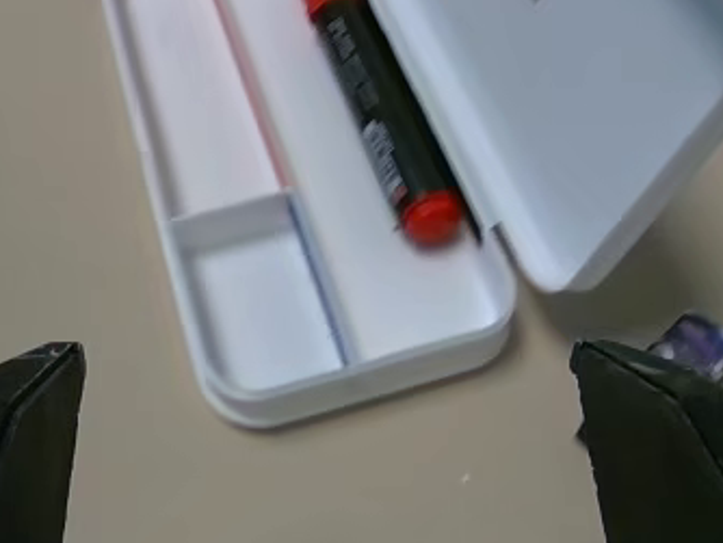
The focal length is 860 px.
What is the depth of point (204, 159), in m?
0.280
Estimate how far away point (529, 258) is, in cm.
22.5
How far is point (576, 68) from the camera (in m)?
0.205
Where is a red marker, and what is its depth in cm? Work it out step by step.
Position in the image: (401, 152)
Endpoints: (351, 108), (406, 84)
Apparent span = √((406 - 351)² + (108 - 84)²) = 60 px
Actual span ≈ 1.8 cm
Depth = focal length · actual span / apparent span = 860 · 1.8 / 60 = 25.8 cm
